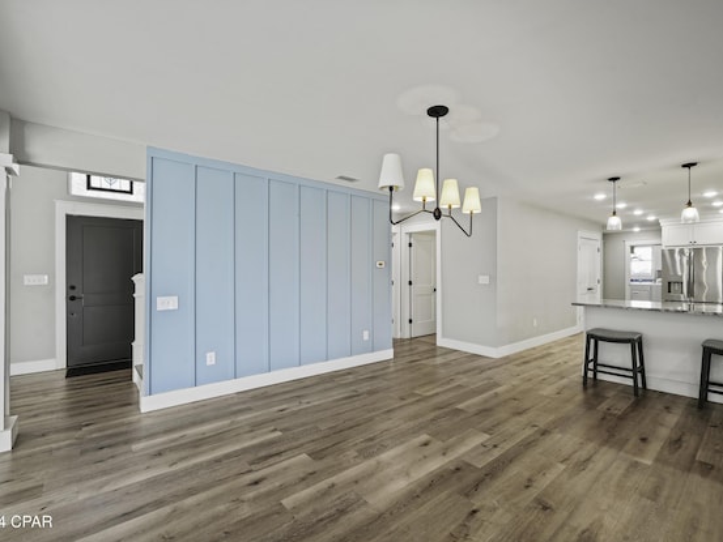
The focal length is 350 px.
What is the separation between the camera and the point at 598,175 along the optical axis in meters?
4.08

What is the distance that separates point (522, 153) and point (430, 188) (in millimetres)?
1533

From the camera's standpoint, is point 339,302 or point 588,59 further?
point 339,302

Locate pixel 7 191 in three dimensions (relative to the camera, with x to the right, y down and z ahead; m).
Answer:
(-2.68, -0.61, 2.78)

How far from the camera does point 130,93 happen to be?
2429 mm

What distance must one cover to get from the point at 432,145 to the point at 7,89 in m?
3.09

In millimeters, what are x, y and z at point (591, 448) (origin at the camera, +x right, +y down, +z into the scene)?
(1702, 1311, 2523)

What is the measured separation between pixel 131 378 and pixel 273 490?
10.8 ft

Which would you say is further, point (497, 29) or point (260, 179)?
point (260, 179)

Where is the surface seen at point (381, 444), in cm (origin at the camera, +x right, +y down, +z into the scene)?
(16, 132, 266)

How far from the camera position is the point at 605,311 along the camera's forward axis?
4.21m

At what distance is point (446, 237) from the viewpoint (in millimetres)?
5989

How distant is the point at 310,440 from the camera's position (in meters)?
2.75

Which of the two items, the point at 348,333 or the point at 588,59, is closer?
the point at 588,59

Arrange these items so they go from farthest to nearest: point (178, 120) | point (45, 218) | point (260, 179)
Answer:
point (45, 218)
point (260, 179)
point (178, 120)

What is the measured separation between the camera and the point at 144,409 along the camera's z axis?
3.39 meters

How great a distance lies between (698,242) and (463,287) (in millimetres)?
5370

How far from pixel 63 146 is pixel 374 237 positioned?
3.40 metres

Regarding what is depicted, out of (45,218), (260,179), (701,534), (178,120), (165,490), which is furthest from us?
(45,218)

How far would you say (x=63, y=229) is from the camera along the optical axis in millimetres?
4824

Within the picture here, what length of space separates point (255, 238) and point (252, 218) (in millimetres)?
220

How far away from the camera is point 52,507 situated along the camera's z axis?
6.72ft

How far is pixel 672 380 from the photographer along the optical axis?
3.67 meters
